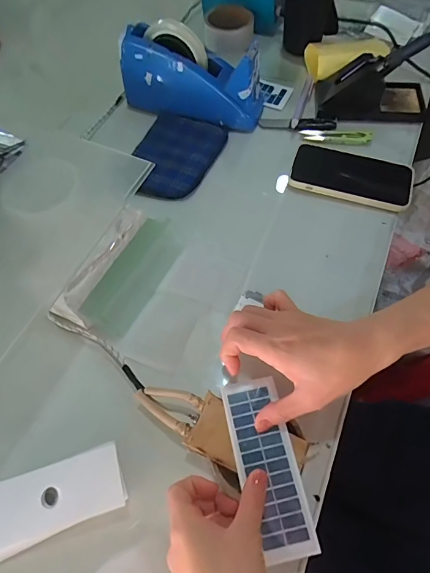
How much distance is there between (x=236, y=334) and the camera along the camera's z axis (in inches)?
13.26

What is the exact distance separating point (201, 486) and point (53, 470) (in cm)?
13.7

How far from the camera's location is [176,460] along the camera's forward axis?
376mm

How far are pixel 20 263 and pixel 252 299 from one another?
0.839 ft

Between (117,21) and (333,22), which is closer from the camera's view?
(333,22)

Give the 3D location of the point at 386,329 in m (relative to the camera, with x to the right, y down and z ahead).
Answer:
(0.149, 0.037, 0.335)

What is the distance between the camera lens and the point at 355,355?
320 millimetres

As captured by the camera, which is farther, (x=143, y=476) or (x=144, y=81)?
(x=144, y=81)

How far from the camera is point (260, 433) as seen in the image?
0.348 meters

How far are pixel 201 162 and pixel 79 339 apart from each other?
0.300m

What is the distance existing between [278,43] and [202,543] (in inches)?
29.59

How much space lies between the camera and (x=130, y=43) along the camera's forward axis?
548mm

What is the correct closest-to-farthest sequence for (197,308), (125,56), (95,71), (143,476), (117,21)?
(143,476)
(197,308)
(125,56)
(117,21)
(95,71)

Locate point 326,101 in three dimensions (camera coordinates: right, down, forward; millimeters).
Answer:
(171, -283, 592)

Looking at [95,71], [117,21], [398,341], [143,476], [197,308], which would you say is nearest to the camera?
[398,341]

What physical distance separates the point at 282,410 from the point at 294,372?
0.035m

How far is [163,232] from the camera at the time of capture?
491mm

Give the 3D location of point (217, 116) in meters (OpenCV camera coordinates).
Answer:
(0.004, -0.257, 0.583)

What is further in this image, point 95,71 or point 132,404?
point 95,71

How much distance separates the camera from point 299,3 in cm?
62.8

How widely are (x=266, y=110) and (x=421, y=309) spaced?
42.0cm

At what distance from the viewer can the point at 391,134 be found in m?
0.588

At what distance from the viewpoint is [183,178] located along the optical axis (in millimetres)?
547
